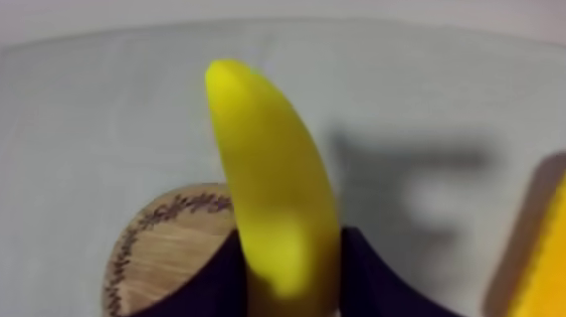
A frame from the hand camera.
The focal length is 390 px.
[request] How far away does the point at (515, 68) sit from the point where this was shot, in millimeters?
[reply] 373 millimeters
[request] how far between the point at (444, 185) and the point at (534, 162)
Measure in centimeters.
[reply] 10.4 centimeters
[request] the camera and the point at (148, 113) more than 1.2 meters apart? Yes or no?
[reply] no
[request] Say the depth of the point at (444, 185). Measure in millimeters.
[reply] 372 millimeters
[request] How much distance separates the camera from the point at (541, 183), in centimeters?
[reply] 34.0 centimeters
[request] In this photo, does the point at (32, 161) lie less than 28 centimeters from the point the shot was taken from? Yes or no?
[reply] no
